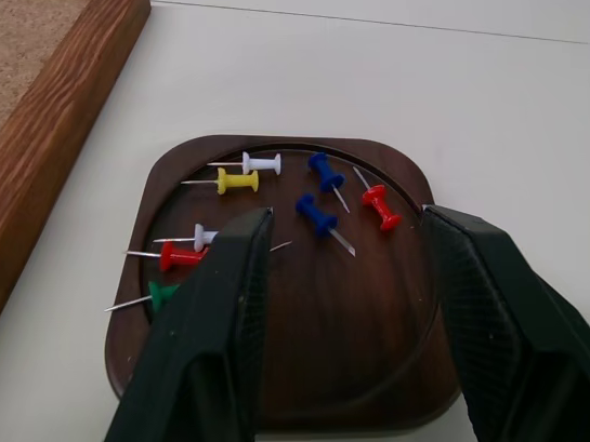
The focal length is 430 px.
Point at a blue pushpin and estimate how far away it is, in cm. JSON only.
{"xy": [326, 223], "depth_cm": 14.4}
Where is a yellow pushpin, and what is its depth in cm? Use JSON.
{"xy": [225, 182], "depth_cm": 15.0}
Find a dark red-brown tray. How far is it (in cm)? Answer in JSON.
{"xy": [357, 356], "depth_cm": 12.0}
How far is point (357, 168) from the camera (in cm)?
16.3
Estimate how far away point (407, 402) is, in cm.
11.1
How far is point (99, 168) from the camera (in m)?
0.155
